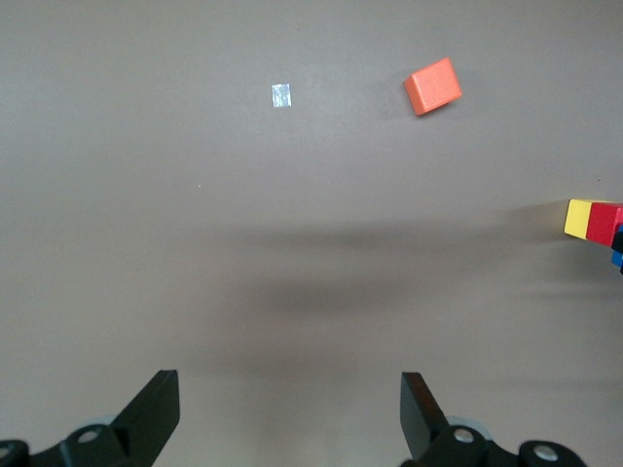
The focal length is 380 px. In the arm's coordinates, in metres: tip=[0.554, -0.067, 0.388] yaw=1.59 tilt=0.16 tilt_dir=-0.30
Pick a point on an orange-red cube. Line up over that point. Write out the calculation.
Orange-red cube: pixel (431, 87)
Where the gripper would land: (320, 215)
Error right in the image ≈ 0.140 m
Error up in the image ≈ 0.166 m
Image right, in the arm's axes = (cos(yaw), sin(yaw)) = (cos(1.59), sin(1.59)) = (-0.019, 1.000)
Image up, in the arm's axes = (-sin(yaw), cos(yaw)) = (-1.000, -0.019)
Move = error right × image right + error up × image up = 0.140 × (-0.019, 1.000) + 0.166 × (-1.000, -0.019) = (-0.169, 0.137) m
Goal = tip + move = (0.554, -0.067) + (-0.169, 0.137) = (0.385, 0.070) m
Distance to move = √((-0.169)² + 0.137²) = 0.218 m
Lined up before moving (within 0.02 m)? 0.218 ≥ 0.02, so no
